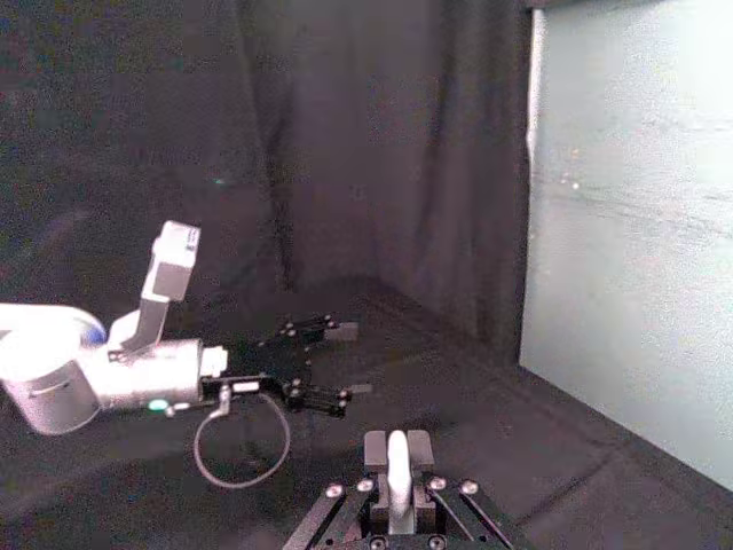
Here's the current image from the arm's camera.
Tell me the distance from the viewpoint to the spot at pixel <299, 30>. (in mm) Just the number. 737
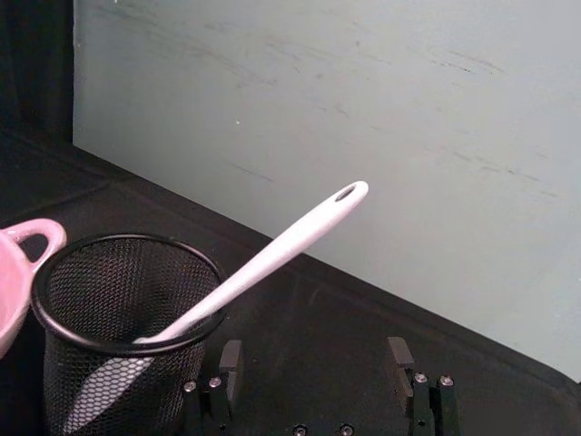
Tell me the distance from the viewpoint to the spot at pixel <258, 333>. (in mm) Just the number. 315
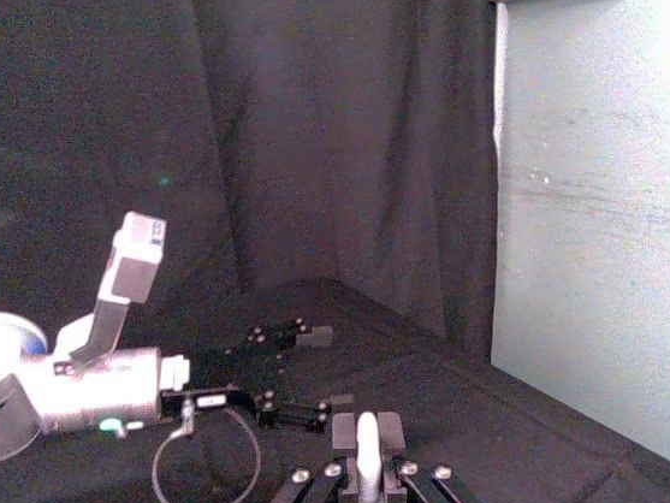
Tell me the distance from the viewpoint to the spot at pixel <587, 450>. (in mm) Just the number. 444
